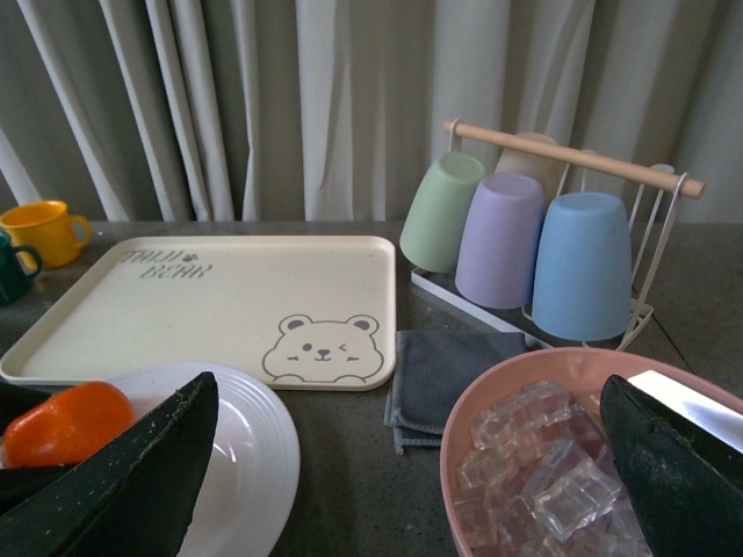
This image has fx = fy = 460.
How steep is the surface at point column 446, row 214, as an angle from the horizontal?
87°
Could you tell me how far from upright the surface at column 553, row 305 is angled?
2°
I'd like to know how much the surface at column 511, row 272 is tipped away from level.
87°
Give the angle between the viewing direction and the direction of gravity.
57°
